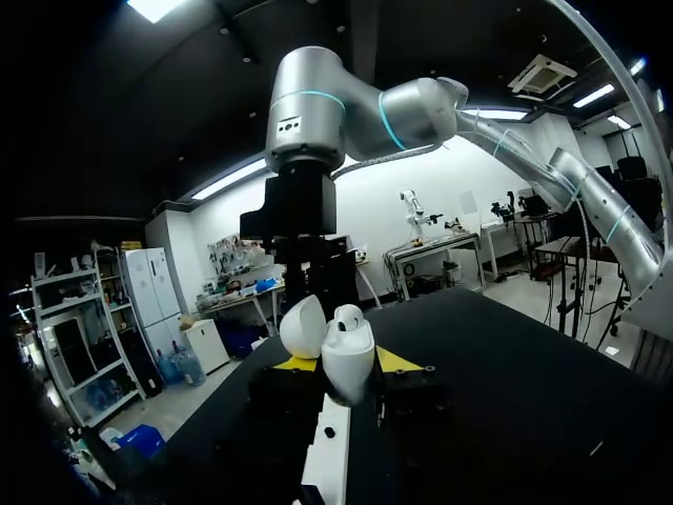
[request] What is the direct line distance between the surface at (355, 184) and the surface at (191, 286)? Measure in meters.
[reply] About 3.094 m.
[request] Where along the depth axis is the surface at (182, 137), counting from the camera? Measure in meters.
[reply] About 2.162 m.
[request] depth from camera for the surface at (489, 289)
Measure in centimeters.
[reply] About 231.1 cm.
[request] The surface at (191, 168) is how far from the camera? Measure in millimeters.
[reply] About 2789 mm.
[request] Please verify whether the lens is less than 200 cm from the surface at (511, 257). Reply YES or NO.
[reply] NO.
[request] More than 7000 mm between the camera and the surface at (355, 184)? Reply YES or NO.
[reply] NO.
